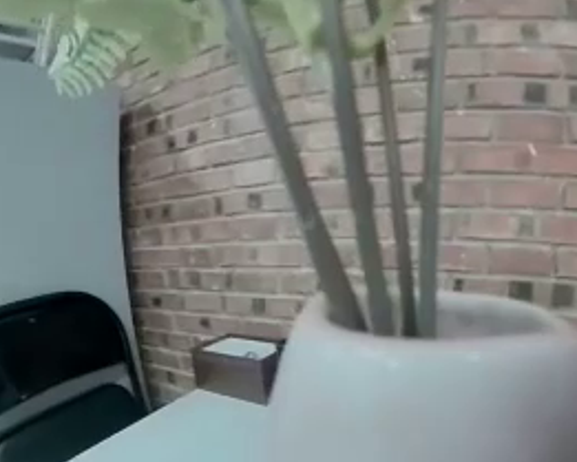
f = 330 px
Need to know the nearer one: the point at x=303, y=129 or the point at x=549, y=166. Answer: point at x=549, y=166
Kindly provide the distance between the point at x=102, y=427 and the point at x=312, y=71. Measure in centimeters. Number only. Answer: 92.3
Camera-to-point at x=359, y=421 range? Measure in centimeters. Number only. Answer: 4.2
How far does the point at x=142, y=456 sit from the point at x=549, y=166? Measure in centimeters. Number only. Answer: 82.7
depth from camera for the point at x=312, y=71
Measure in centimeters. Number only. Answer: 69.2
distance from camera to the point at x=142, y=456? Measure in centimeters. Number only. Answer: 46.2
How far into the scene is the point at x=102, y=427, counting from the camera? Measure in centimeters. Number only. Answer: 70.3
